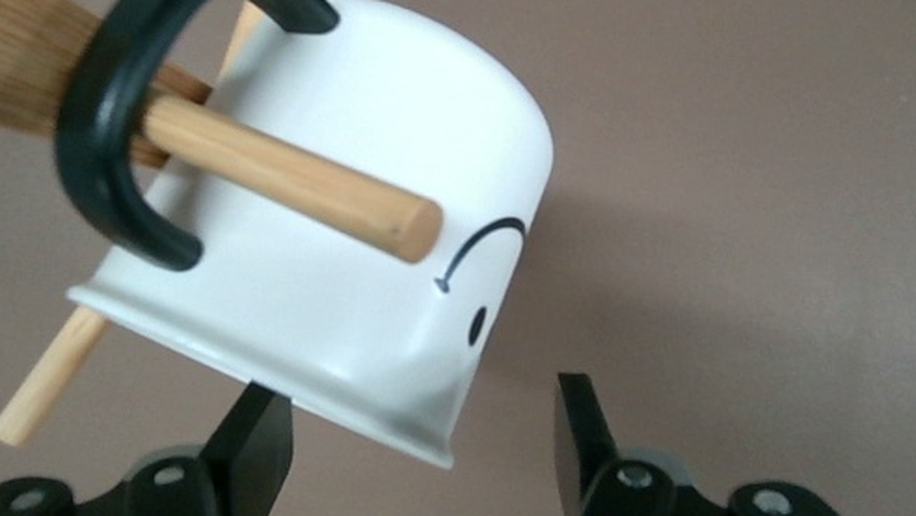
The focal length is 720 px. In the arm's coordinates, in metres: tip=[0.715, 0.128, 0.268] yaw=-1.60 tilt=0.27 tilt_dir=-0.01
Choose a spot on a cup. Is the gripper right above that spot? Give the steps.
Cup: pixel (330, 310)
Where the gripper would land: (420, 431)
Error right in the picture ≈ -0.015 m
Error up in the picture ≈ 0.029 m
Picture right, in the arm's axes = (cos(yaw), sin(yaw)) = (cos(-1.60), sin(-1.60)) = (-0.029, -1.000)
Picture up, in the arm's axes = (-sin(yaw), cos(yaw)) = (1.000, -0.029)
Move = error right · picture right + error up · picture up = -0.015 · (-0.029, -1.000) + 0.029 · (1.000, -0.029) = (0.029, 0.014) m
New position = tip + move = (0.715, 0.128) + (0.029, 0.014) = (0.744, 0.142) m
Distance to move = √(0.029² + 0.014²) = 0.032 m
Lined up (within 0.02 m)? 0.032 ≥ 0.02, so no
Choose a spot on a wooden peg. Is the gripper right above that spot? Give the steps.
Wooden peg: pixel (283, 179)
Where the gripper would land: (420, 431)
Error right in the picture ≈ -0.016 m
Error up in the picture ≈ 0.049 m
Picture right, in the arm's axes = (cos(yaw), sin(yaw)) = (cos(-1.60), sin(-1.60)) = (-0.029, -1.000)
Picture up, in the arm's axes = (-sin(yaw), cos(yaw)) = (1.000, -0.029)
Move = error right · picture right + error up · picture up = -0.016 · (-0.029, -1.000) + 0.049 · (1.000, -0.029) = (0.049, 0.015) m
New position = tip + move = (0.715, 0.128) + (0.049, 0.015) = (0.764, 0.143) m
Distance to move = √(0.049² + 0.015²) = 0.051 m
Lined up (within 0.02 m)? 0.051 ≥ 0.02, so no
